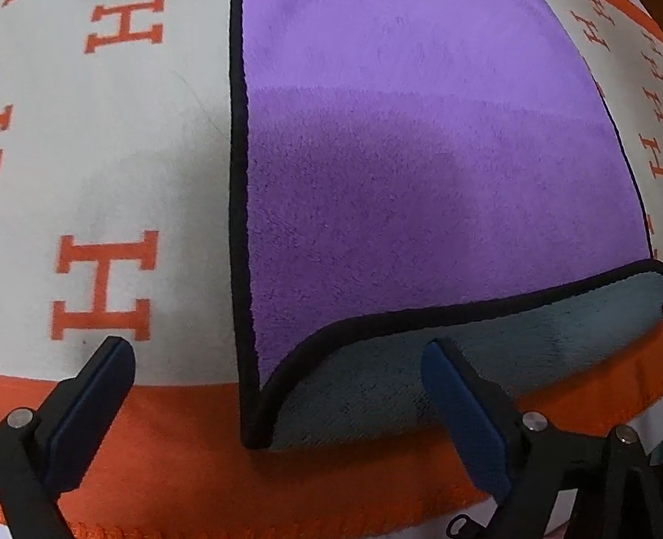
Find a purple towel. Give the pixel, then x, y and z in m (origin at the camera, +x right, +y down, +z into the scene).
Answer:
[428, 119], at (0.051, -0.074, 0.174)

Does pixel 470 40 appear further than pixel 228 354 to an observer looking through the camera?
Yes

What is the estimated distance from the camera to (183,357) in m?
0.133

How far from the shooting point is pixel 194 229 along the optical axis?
0.143 meters

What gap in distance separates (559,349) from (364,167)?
134mm

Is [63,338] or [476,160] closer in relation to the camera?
[63,338]

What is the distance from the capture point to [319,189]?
15.4cm

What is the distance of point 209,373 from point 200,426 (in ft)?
0.072

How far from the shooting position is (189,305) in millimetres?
138

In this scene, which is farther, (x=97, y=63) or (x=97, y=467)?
(x=97, y=63)

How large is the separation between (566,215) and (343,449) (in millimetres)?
174

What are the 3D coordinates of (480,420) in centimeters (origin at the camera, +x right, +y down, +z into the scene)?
(3.7, 3.7, 8.1)

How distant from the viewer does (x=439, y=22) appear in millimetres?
194

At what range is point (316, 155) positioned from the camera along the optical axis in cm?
15.6

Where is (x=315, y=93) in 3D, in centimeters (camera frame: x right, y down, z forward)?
(-0.6, -8.3, 16.2)

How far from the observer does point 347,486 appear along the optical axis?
0.138 meters

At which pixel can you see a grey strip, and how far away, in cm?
(510, 353), 15.3 cm

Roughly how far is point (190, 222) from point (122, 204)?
3.2 centimetres

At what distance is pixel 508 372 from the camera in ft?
0.495
